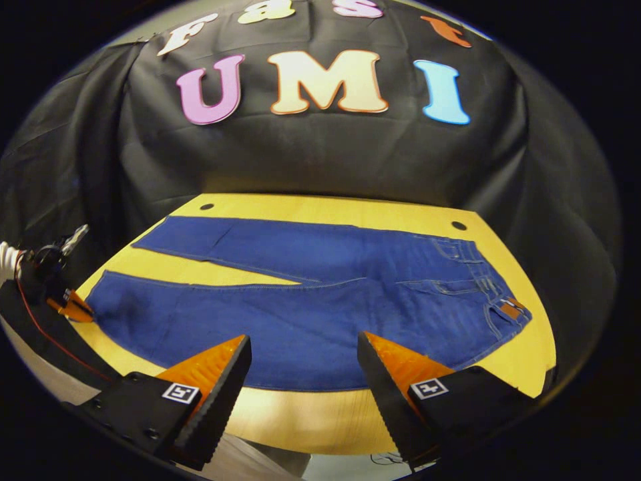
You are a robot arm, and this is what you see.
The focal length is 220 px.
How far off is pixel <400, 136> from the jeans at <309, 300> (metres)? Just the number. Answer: 0.624
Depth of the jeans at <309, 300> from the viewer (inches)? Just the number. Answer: 13.1
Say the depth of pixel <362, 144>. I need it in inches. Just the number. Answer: 24.4
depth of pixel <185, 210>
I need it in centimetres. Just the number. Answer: 65.1
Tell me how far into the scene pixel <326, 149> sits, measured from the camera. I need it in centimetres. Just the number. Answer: 64.2
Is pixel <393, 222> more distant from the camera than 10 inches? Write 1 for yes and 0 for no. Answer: 1
